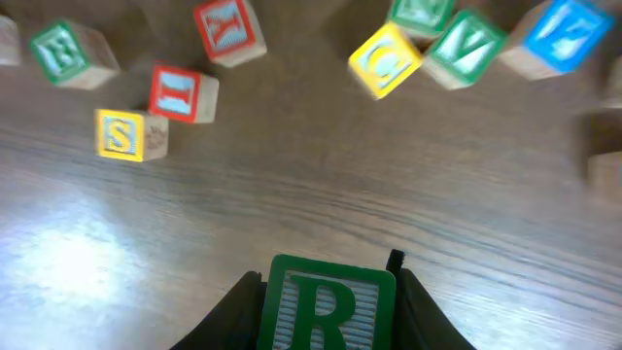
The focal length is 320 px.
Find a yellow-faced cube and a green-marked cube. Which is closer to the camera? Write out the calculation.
Yellow-faced cube: at (387, 58), depth ≈ 18.0 cm
Green-marked cube: at (328, 305), depth ≈ 7.1 cm
Compare the depths: 7.1 < 18.0
Closer: green-marked cube
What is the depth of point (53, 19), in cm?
22.4
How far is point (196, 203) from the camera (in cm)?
23.9
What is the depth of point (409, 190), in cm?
22.2
